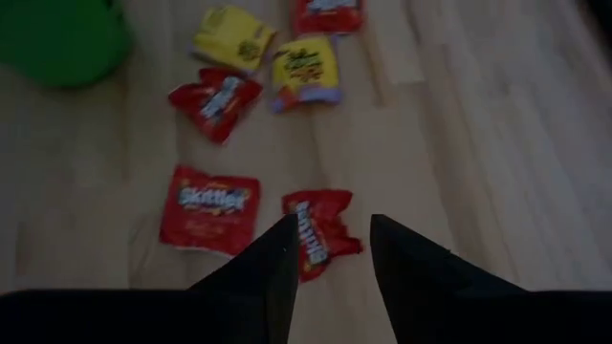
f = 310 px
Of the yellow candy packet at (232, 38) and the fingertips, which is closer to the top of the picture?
The yellow candy packet at (232, 38).
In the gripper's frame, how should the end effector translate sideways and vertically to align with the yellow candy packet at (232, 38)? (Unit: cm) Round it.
Left by 9 centimetres, up by 7 centimetres.
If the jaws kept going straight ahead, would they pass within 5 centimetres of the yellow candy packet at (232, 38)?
No.
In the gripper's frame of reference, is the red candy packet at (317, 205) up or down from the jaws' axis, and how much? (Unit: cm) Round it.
Down by 7 centimetres.
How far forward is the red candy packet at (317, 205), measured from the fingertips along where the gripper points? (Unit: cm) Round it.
15 centimetres.
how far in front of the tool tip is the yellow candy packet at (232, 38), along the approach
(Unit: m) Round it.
0.26 metres.
